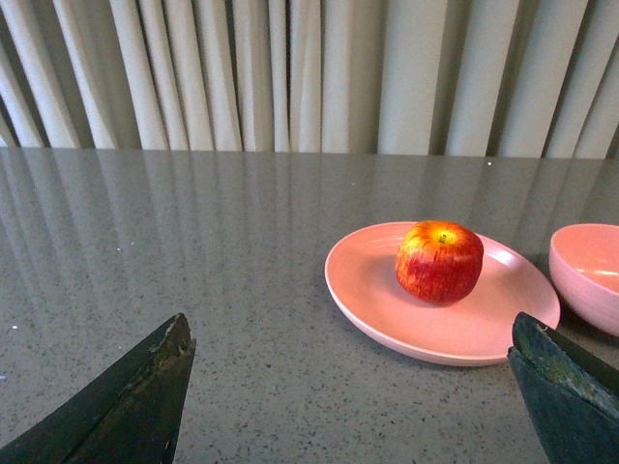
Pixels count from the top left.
The answer for where the bowl located at (583, 256) is vertically in the image relative to the wide pink plate located at (467, 333) is up.
If the bowl located at (583, 256) were picked up and set down at the apple, it would have traveled across the image to the left.
Sliding the wide pink plate located at (467, 333) over to the apple would move it in the image in this vertical direction: up.
The photo shows the wide pink plate located at (467, 333), relative to the bowl located at (583, 256), on the left.
